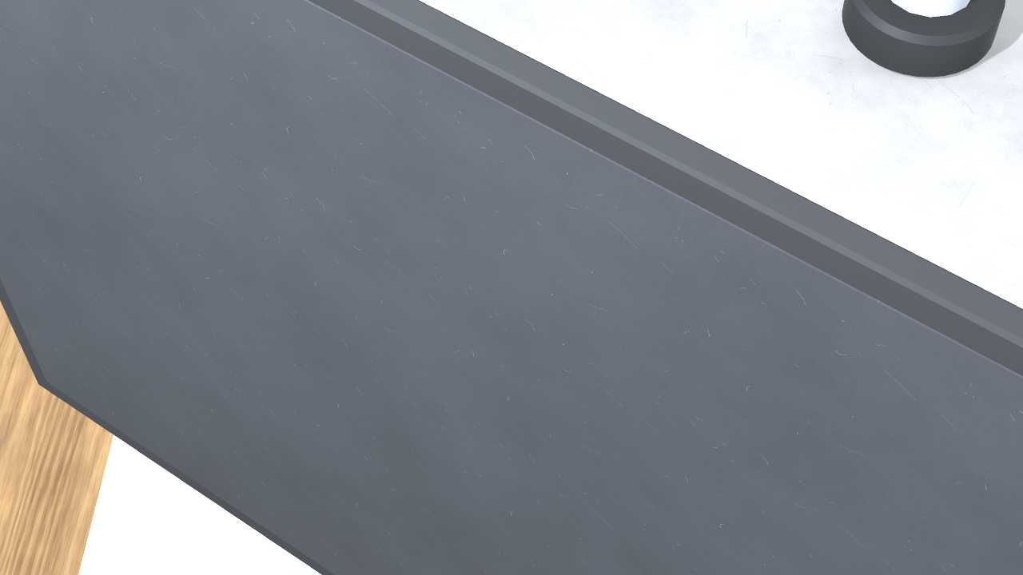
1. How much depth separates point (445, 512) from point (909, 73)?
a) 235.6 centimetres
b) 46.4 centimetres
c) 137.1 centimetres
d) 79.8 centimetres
b) 46.4 centimetres
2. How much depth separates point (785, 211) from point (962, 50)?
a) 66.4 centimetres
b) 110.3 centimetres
a) 66.4 centimetres
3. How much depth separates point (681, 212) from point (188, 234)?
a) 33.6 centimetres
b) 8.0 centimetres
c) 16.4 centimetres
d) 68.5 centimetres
c) 16.4 centimetres
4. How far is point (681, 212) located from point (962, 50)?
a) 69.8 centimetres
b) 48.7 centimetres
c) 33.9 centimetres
a) 69.8 centimetres
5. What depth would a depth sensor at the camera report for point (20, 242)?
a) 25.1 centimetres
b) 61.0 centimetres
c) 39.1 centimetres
b) 61.0 centimetres
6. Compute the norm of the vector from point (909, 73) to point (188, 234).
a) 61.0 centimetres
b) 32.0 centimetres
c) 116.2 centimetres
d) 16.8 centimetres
a) 61.0 centimetres
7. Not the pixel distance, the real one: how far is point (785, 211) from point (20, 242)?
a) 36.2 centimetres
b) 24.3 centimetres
a) 36.2 centimetres
